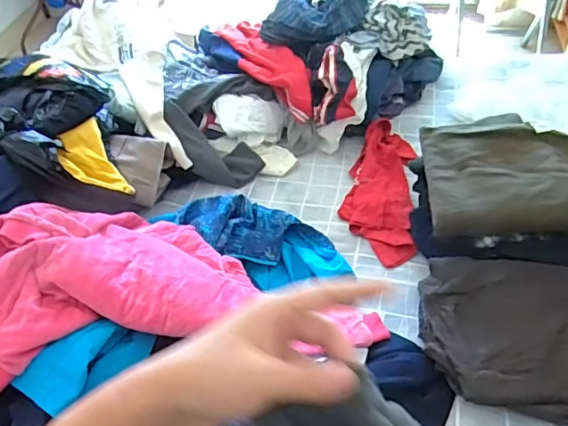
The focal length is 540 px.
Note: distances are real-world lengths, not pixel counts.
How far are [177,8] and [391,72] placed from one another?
1348 mm

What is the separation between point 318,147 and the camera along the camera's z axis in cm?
134.3

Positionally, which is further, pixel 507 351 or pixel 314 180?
pixel 314 180

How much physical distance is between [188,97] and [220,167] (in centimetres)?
17.5

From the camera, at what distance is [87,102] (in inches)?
42.03

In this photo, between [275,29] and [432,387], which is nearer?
[432,387]

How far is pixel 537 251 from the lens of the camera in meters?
0.965

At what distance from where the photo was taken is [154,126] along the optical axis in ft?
3.840

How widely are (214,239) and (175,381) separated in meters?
0.741

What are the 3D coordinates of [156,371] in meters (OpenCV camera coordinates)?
(-0.070, 0.087, 0.292)

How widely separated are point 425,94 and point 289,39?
15.98 inches

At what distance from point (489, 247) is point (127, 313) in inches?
24.81

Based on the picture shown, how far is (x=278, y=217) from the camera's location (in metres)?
1.091

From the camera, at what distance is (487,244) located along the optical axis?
965mm

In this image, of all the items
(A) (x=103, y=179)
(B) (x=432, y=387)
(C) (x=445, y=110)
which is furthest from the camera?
(C) (x=445, y=110)

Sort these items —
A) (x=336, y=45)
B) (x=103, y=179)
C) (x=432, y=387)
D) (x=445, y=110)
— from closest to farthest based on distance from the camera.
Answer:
(x=432, y=387) → (x=103, y=179) → (x=336, y=45) → (x=445, y=110)

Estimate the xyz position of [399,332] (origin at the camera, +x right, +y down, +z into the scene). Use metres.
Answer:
(0.210, 0.219, 0.988)

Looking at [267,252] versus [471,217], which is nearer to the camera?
[471,217]

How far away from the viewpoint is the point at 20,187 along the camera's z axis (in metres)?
0.917

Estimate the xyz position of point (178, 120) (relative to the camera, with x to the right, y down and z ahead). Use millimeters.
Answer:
(-236, -207, 1196)

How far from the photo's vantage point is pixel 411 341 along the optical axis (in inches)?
37.09

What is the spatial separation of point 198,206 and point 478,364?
0.609 m

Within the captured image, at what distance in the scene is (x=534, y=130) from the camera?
1.017 m
